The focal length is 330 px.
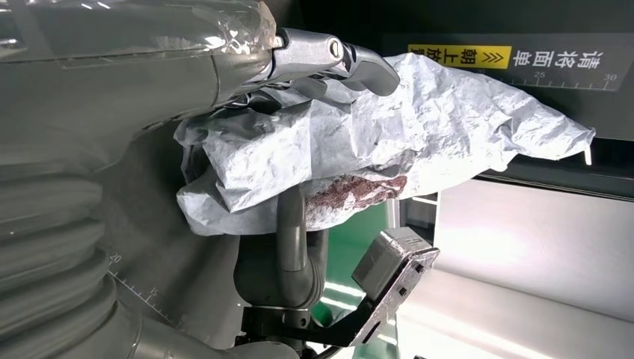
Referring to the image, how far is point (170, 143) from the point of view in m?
0.213

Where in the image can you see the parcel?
[419, 143]

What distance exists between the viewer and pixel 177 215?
0.229m

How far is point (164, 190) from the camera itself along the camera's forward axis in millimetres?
216

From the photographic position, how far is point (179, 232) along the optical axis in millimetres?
232
